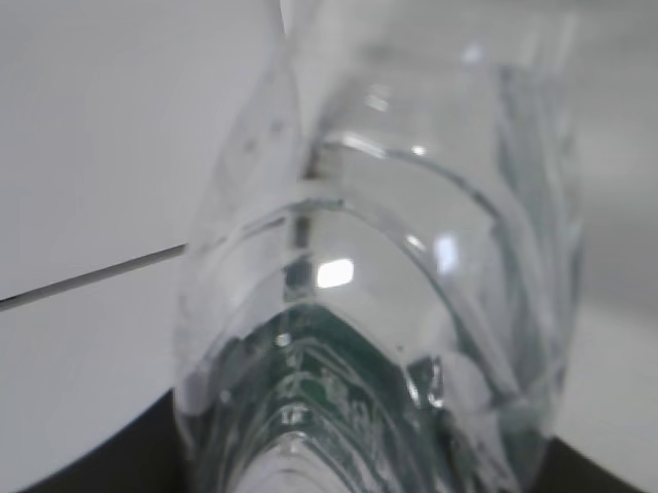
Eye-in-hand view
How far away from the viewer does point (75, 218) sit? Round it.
Looks like 34 cm.
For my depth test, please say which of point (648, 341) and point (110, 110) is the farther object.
Looks like point (110, 110).
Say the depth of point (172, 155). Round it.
I'd say 37 cm.
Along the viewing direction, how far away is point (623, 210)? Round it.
Maybe 21 cm.
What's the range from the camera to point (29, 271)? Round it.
33 cm, roughly.
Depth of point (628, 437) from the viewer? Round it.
Its depth is about 24 cm.
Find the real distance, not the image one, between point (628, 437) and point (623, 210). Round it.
The distance is about 11 cm.
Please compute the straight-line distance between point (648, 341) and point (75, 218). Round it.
33 cm or so.
